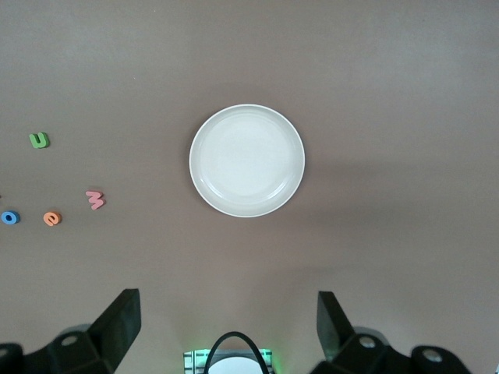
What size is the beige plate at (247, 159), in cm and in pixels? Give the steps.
True span ≈ 20.0 cm
Opposite edges: (189, 161), (305, 161)
Span in pixels = 305 - 189 = 116 px
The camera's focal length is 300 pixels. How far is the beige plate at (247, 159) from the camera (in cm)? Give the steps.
Depth = focal length * true span / span in pixels = 300 * 20.0 / 116 = 51.7 cm
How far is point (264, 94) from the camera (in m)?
0.509
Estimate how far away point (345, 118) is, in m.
0.530
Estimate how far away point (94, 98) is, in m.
0.492
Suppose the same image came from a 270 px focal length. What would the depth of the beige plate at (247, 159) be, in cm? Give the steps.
Depth = focal length * true span / span in pixels = 270 * 20.0 / 116 = 46.6 cm
